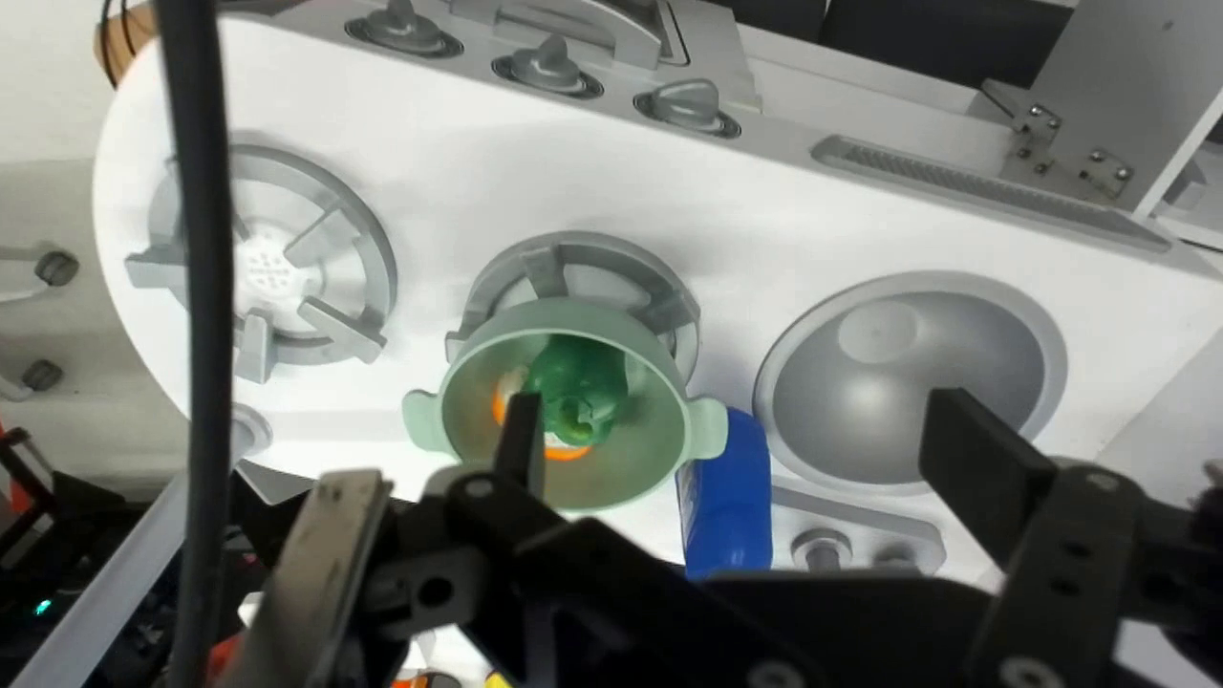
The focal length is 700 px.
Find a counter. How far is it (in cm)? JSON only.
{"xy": [411, 115], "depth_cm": 32.9}
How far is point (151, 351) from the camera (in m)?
0.42
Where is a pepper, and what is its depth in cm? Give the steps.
Location: (582, 381)
Edge pixels: (529, 371), (622, 408)
Size in pixels = sqrt((622 - 529)^2 + (408 - 371)^2) = 100 px
Physical size ≈ 4.4 cm
Depth = focal length * physical size / size in pixels = 700 * 4.4 / 100 = 30.8 cm
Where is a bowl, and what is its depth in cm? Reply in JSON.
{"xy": [655, 429], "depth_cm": 36.2}
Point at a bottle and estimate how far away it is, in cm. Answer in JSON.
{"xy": [725, 507], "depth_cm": 36.5}
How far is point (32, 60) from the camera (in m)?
1.27
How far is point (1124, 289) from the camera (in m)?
0.34
